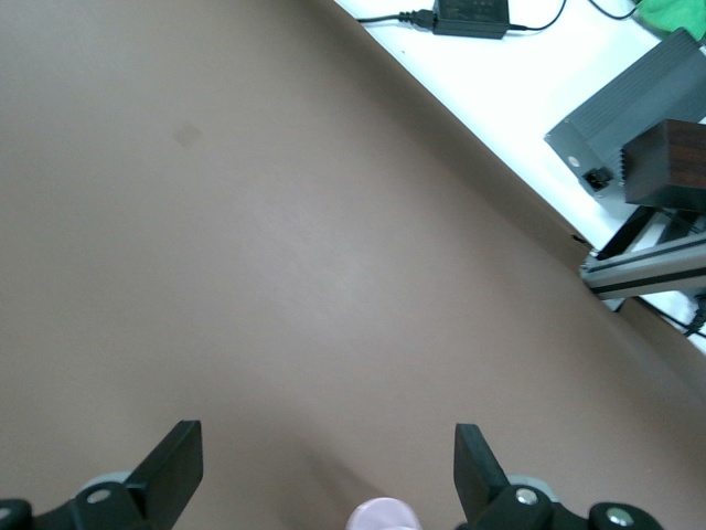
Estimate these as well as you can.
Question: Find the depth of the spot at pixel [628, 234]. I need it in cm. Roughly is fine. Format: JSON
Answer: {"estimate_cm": 56}

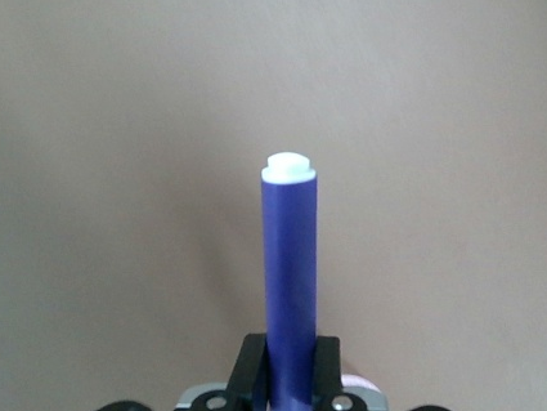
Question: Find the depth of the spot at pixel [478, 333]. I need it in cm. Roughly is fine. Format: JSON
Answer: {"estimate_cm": 43}

